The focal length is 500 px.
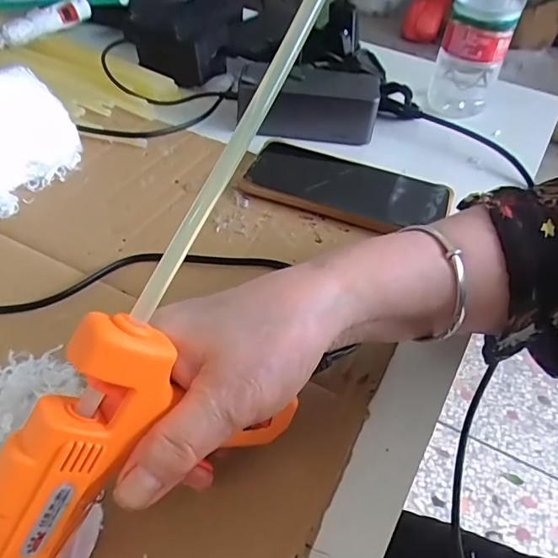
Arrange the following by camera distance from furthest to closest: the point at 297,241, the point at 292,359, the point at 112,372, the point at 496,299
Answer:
the point at 297,241 → the point at 496,299 → the point at 292,359 → the point at 112,372

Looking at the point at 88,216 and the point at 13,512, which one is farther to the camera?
the point at 88,216

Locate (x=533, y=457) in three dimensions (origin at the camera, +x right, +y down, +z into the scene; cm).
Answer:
(56.8, 39.9, 112.2)

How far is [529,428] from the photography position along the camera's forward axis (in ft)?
3.842

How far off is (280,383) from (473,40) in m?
0.422

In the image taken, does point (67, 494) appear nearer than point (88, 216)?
Yes

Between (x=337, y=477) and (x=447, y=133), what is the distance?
1.201 ft

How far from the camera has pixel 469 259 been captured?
0.249 meters

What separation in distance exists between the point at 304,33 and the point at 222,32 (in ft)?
1.429

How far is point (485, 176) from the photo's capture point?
1.550 ft

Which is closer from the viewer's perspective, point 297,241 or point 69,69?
point 297,241

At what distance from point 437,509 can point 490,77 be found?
844mm

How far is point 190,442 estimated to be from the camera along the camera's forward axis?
18.7cm

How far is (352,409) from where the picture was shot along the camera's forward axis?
0.927 feet

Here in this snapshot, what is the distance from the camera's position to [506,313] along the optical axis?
0.834 feet

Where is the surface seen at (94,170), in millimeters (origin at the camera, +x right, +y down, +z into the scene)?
(-155, -91, 424)

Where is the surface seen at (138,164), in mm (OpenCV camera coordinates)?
(-122, -99, 437)

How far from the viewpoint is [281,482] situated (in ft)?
0.813

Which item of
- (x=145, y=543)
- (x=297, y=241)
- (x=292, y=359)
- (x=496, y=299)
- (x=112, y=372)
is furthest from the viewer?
(x=297, y=241)

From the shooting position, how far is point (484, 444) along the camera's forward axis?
1133mm

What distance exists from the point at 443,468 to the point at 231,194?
0.918 m

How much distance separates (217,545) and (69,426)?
97mm

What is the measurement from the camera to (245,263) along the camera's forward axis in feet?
1.135
